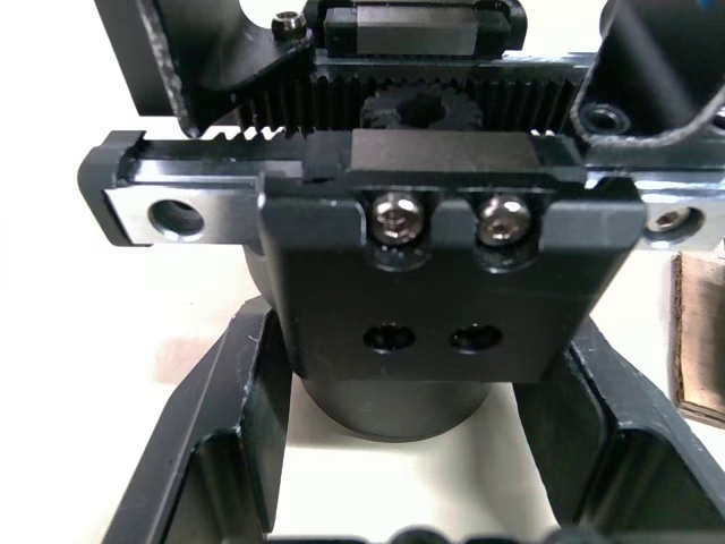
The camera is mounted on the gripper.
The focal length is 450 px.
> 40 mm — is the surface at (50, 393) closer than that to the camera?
no
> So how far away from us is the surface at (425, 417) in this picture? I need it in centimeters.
Looks like 8.0 cm.
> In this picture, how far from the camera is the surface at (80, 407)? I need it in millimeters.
It's 93 mm away.
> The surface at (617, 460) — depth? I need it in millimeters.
Looks like 58 mm.
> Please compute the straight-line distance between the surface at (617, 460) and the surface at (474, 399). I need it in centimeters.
Estimated: 2.6 cm.
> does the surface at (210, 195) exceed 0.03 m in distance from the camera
yes
